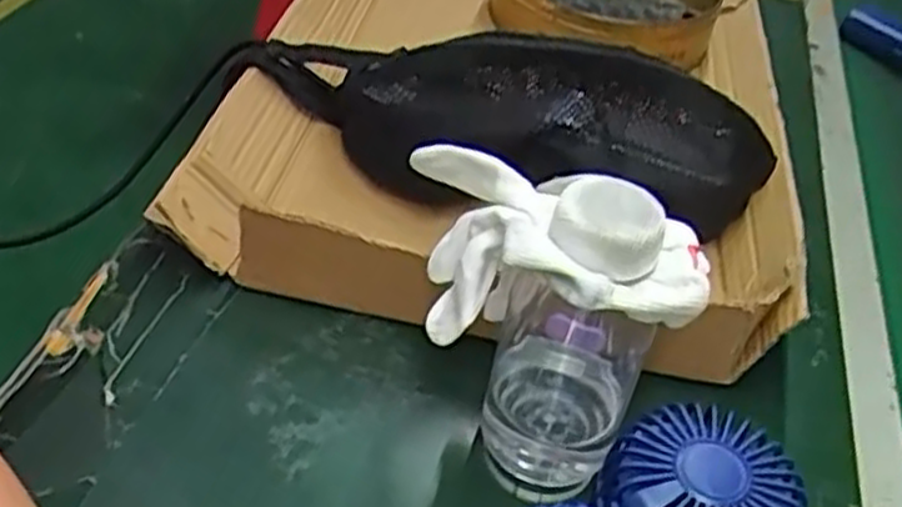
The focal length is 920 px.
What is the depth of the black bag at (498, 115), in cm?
57.2
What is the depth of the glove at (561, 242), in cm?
37.9
